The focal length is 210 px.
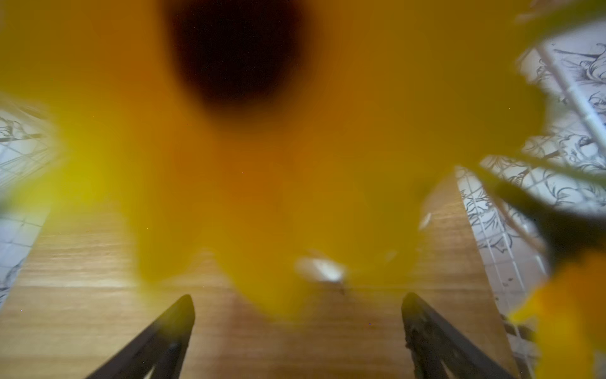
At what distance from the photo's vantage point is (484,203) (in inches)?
5.96

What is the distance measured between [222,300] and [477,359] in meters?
0.117

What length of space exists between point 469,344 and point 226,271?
0.392ft

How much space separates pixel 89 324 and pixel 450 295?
210mm

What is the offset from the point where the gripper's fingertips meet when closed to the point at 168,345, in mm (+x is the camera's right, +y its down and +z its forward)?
(-48, 4, -17)

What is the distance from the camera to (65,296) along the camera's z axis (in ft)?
0.433

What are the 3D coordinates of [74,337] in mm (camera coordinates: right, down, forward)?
(-129, 81, 122)

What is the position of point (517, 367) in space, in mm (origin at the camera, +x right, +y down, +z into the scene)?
(114, 88, 111)

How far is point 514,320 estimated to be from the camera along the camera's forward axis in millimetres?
122

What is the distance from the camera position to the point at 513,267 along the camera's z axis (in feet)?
0.439

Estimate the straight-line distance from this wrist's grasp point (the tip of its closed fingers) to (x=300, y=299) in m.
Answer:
0.031

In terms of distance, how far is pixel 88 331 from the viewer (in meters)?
0.123

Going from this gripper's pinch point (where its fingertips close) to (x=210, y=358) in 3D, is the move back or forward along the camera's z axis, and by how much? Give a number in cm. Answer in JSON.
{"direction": "forward", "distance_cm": 1.8}

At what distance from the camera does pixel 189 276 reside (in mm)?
133

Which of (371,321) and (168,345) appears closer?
(168,345)

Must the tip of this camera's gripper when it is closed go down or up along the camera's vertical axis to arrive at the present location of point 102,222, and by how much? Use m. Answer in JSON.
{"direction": "up", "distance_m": 0.026}

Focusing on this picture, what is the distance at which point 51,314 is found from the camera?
5.04 inches

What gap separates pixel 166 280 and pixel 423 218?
0.172 metres

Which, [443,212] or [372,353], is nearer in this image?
[372,353]

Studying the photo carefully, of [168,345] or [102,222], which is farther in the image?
[102,222]

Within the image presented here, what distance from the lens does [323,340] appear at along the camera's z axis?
114mm

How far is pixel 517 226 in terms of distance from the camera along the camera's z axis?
0.471 feet

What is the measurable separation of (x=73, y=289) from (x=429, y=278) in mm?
220

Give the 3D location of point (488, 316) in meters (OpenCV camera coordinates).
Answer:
(0.105, 0.067, 0.117)

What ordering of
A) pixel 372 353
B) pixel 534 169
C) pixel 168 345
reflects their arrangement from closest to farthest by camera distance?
pixel 168 345 → pixel 372 353 → pixel 534 169

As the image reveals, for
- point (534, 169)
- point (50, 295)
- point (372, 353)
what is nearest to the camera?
point (372, 353)

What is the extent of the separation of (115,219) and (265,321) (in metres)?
0.129
